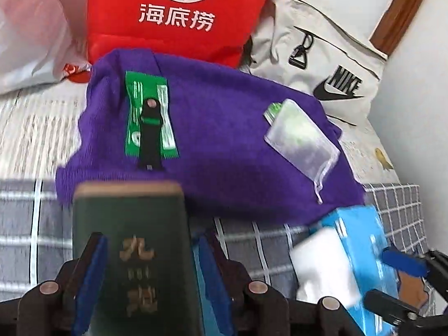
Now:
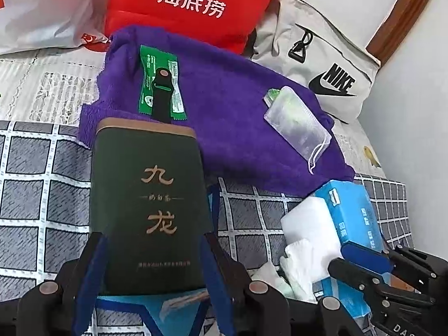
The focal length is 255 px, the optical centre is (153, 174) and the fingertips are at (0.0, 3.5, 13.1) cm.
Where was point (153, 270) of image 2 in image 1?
out of view
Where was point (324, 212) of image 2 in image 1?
[332, 243]
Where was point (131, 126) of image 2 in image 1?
[108, 192]
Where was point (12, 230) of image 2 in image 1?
[7, 293]
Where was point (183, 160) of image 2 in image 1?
[165, 226]
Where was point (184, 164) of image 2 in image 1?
[166, 230]
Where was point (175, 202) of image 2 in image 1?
[156, 275]
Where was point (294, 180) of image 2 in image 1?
[298, 212]
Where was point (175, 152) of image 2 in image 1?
[155, 217]
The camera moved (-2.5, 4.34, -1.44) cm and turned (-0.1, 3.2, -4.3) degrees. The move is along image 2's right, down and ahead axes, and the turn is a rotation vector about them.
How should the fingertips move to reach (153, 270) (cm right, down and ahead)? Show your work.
Same point in image 1: out of view, so can't triangulate
Estimated depth ~ 13.5 cm
Right of the camera ~ 0.0 cm
Down from the camera ~ 5.4 cm
Offset = (right, down, depth) - fingertips = (0.0, 5.4, 13.5) - (0.0, 3.5, 13.1) = (0.0, 1.9, 0.4) cm
If I closed now, would that point be between the fingertips? no
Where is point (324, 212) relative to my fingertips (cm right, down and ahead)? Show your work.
Same point in image 1: (332, 243)
Lens distortion: too large to triangulate
Estimated depth ~ 21.1 cm
Right of the camera ~ 17.2 cm
Down from the camera ~ 3.8 cm
Offset = (right, down, depth) - fingertips = (17.2, 3.8, 21.1) - (0.0, 3.5, 13.1) = (17.2, 0.3, 8.0) cm
If I closed now, would that point be between the fingertips? no
